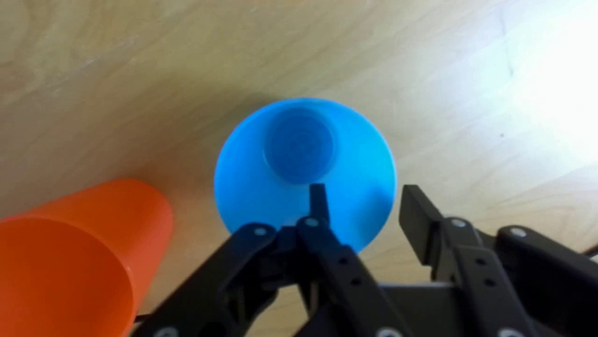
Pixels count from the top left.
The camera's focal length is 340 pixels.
Input: dist the point at (223, 30) to the orange cup @ (145, 211)?
(A) 9.4 inches
(B) 4.5 inches
(C) 2.2 inches
Output: B
Input: How far from the camera would you say the orange cup @ (145, 211) is?
(A) 3.6 inches
(B) 7.8 inches
(C) 11.4 inches
(D) 5.3 inches
Output: B
Input: What's the range from the camera to the point at (499, 239)?
(A) 7.3 inches
(B) 4.7 inches
Output: B
Input: Could you work out the distance between the point at (398, 194) and the point at (430, 248)?
(A) 4.1 inches
(B) 0.9 inches
(C) 1.9 inches
(D) 8.9 inches
Output: A
Input: Tell me the distance from the viewpoint to the point at (430, 248).
(A) 5.3 inches
(B) 8.6 inches
Output: A
Input: Which is farther out, the point at (11, 121) or the point at (409, 240)?
(A) the point at (409, 240)
(B) the point at (11, 121)
Output: B
Input: For this image, is the camera closer to the point at (398, 194) or not, when compared with the point at (223, 30)?
(A) No
(B) Yes
Output: A
Input: Would you say the point at (537, 143) sits under 20 inches away from the camera?
(A) No
(B) Yes
Output: B
